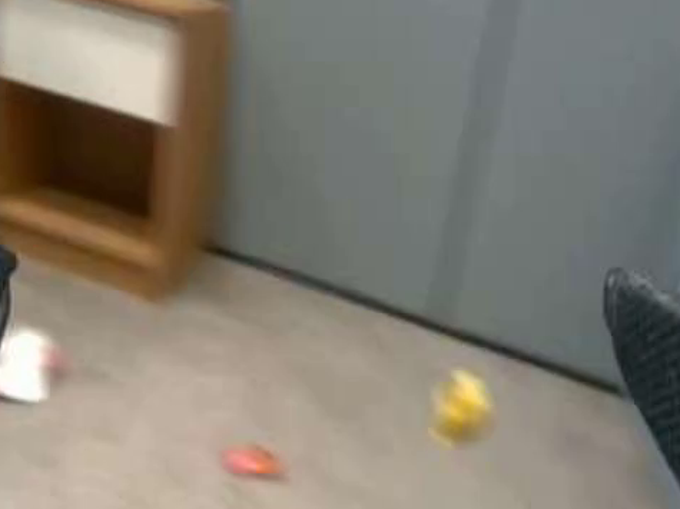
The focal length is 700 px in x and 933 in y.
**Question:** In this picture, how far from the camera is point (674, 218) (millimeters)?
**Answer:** 1456 mm

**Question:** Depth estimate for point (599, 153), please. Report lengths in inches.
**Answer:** 57.5 in

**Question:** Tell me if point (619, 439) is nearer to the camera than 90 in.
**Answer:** yes

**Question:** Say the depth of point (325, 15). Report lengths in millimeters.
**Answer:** 1500 mm

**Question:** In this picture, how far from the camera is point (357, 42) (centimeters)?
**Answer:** 150.1 cm

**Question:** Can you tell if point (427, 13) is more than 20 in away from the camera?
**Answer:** yes

